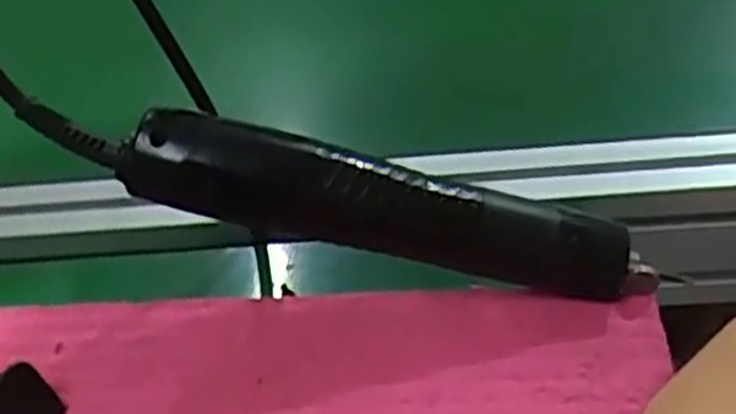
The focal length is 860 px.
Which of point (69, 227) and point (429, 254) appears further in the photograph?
point (69, 227)

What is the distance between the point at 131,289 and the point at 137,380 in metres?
0.083

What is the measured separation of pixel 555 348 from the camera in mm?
326

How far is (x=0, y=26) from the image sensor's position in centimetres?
63.3

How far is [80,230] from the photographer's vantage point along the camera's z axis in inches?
16.33

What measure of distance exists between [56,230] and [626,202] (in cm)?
27.4

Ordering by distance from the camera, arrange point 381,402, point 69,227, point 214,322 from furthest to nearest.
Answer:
point 69,227
point 214,322
point 381,402

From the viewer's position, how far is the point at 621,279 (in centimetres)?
34.2

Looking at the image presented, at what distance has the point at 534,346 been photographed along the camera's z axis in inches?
12.85

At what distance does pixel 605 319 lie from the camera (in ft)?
1.100

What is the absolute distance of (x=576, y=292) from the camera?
340 mm

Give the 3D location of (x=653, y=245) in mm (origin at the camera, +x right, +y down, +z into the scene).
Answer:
(139, 19, 419)

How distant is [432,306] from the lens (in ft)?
1.152

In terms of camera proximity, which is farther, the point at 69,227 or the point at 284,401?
the point at 69,227

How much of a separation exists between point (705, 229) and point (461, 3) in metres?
0.164

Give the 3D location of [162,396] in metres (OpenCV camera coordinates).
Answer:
(-0.079, 0.073, 0.327)

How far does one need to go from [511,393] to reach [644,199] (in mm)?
135

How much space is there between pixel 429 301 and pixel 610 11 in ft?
0.443

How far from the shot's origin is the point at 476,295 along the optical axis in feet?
1.150

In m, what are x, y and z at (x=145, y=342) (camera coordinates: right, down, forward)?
(-0.091, 0.055, 0.347)

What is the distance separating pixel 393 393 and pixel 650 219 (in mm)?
167

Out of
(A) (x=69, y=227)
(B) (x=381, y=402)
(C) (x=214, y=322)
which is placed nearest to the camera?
(B) (x=381, y=402)
